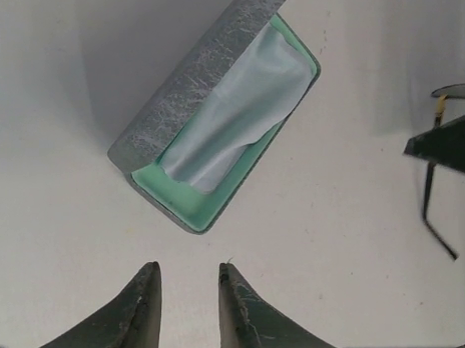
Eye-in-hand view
| the lid @ <168, 109> depth from viewpoint | 207 mm. |
| side offset from the jaws to the pale bluish cloth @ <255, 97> | 48 mm right. |
| gripper advance to level with the pale bluish cloth | 191 mm. |
